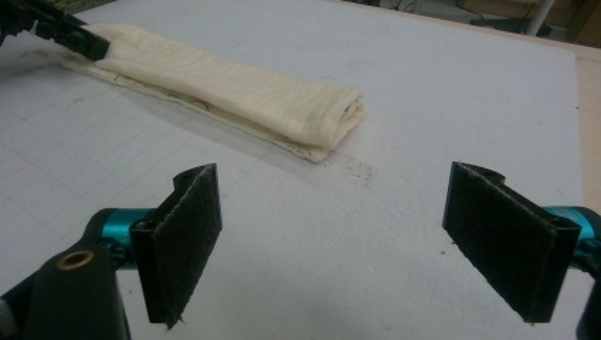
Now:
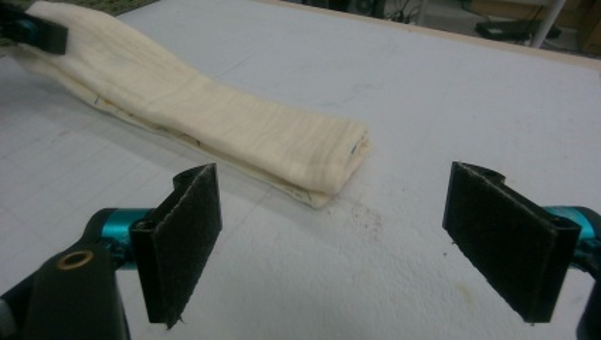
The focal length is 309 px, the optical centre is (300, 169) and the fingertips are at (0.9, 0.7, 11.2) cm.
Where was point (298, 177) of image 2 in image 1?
[296, 132]
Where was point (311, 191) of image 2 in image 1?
[309, 147]
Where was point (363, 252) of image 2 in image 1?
[355, 196]
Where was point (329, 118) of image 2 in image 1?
[327, 85]
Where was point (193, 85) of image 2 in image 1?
[203, 60]
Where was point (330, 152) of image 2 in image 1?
[326, 110]
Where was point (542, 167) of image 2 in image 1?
[518, 131]
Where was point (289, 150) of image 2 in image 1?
[289, 109]
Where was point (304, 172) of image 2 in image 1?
[302, 127]
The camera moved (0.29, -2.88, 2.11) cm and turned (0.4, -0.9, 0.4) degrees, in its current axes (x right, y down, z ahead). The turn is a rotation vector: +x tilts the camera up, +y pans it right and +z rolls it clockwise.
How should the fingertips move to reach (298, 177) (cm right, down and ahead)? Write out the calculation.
Same point in image 1: (296, 132)
Lens distortion: small
Without the rotation = (296, 132) rotated by (-0.4, 0.9, -0.4) degrees = (301, 134)
Parallax in y = 134 − 177 = -43 px
Pixels from centre = 134 − 169 = -35 px
Depth = (focal length × move down − pixels from centre × move ahead) ÷ parallax = (309 × (-2.88) − (-35) × 2.11) ÷ (-43) = (-889.92 − (-73.85)) ÷ (-43) = -816.07 ÷ (-43) = 19.0 cm
Right of the camera = (x − centre x) × depth ÷ focal length = (298 − 300) × 19.0 ÷ 309 = -0.1 cm
Down from the camera = (y − centre y) × depth ÷ focal length = (177 − 169) × 19.0 ÷ 309 = 0.5 cm
Offset = (right, down, depth) − fingertips = (-0.1, 0.5, 19.0) − (0.9, 0.7, 11.2) = (-1.0, -0.2, 7.8) cm
If I closed now, would that point be between the fingertips? no
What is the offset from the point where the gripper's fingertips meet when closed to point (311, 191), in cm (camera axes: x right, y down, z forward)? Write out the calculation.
Same point in image 1: (309, 147)
Lens distortion: small
Without the rotation = (309, 147) rotated by (-0.4, 0.9, -0.4) degrees = (314, 149)
Parallax in y = 149 − 191 = -42 px
Pixels from centre = 149 − 169 = -20 px
Depth = (focal length × move down − pixels from centre × move ahead) ÷ parallax = (309 × (-2.88) − (-20) × 2.11) ÷ (-42) = (-889.92 − (-42.2)) ÷ (-42) = -847.72 ÷ (-42) = 20.2 cm
Right of the camera = (x − centre x) × depth ÷ focal length = (311 − 300) × 20.2 ÷ 309 = 0.7 cm
Down from the camera = (y − centre y) × depth ÷ focal length = (191 − 169) × 20.2 ÷ 309 = 1.4 cm
Offset = (right, down, depth) − fingertips = (0.7, 1.4, 20.2) − (0.9, 0.7, 11.2) = (-0.2, 0.7, 9.0) cm
If I closed now, would that point be between the fingertips? no
